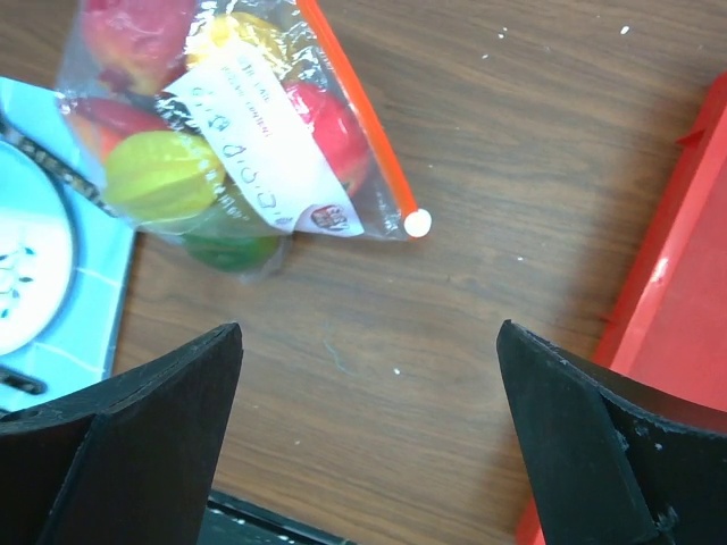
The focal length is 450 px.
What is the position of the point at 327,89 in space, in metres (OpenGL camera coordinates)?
(-0.025, 0.106, -0.249)

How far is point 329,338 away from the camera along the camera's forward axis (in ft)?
1.28

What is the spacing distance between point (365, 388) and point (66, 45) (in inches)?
16.33

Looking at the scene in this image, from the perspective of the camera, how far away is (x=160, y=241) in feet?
1.33

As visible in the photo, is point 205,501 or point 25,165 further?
point 25,165

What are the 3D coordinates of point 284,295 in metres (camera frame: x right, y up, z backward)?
(-0.077, -0.014, -0.393)

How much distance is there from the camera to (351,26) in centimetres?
37.3

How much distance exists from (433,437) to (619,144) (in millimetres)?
285

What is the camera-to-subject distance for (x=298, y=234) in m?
0.39

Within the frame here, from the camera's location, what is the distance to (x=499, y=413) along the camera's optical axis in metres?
0.38

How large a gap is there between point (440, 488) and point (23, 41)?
55.6 centimetres

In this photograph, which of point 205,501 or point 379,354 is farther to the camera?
point 379,354

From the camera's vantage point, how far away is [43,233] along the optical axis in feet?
1.34

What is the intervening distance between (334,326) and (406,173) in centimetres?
14.4

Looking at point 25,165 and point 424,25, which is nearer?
point 424,25

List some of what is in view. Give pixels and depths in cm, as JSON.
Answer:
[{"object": "white label", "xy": [267, 153], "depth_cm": 25.0}, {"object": "small white slider", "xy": [416, 225], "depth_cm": 28.0}]

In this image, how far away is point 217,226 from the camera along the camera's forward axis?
289 millimetres

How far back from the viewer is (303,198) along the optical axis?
0.839 feet
